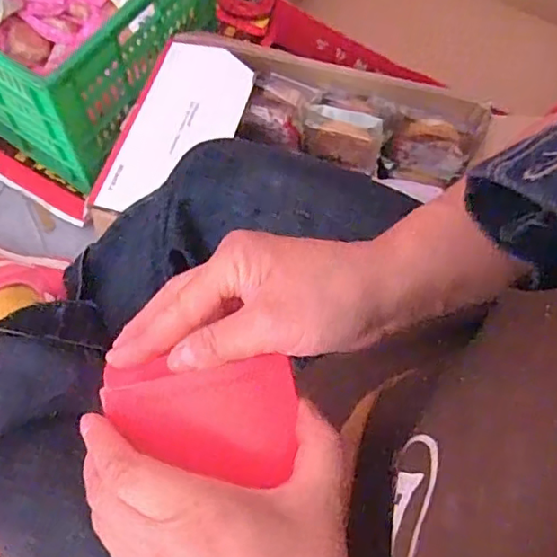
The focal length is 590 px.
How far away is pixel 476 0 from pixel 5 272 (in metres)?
0.96

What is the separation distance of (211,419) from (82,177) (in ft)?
2.11

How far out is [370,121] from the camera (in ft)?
2.46

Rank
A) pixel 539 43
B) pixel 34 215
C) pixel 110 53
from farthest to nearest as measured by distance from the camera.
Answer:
pixel 539 43 → pixel 34 215 → pixel 110 53

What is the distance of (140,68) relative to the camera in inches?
31.29

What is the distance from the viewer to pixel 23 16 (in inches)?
34.73

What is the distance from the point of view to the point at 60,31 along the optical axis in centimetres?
90.8

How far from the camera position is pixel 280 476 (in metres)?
0.30

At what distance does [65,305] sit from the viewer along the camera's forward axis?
0.60m

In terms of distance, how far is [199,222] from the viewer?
19.16 inches

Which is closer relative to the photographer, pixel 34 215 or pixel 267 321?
pixel 267 321

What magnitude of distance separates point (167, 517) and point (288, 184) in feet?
0.97

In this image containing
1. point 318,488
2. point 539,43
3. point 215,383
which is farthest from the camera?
point 539,43

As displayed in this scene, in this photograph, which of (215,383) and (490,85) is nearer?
(215,383)

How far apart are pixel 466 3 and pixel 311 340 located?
107.5 cm

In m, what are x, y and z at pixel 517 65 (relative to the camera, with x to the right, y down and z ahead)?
(0.459, -0.415, 1.186)

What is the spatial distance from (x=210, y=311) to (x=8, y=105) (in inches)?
25.04

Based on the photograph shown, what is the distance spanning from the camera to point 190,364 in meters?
0.28

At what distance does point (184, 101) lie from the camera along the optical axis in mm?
706

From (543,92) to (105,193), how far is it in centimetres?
92.9

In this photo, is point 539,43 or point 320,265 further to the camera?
point 539,43

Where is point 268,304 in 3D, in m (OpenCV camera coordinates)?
(-0.005, 0.011, 0.262)

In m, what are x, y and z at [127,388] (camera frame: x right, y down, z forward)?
(-0.072, 0.052, 0.277)
